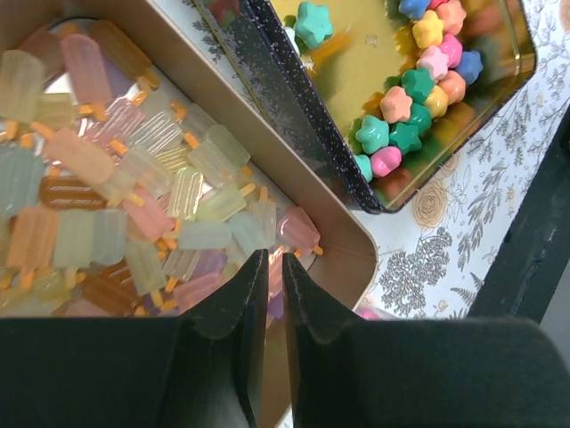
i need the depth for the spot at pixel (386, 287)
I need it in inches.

Maybe 10.4 inches.

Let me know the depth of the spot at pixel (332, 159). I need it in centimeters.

It's about 17.6 centimeters away.

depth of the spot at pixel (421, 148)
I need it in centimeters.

The depth is 23.0 centimeters.

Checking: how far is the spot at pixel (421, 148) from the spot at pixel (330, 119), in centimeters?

10.0 centimeters

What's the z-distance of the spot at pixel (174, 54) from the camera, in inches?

Its depth is about 5.6 inches.

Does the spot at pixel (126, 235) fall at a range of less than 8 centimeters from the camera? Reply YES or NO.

NO

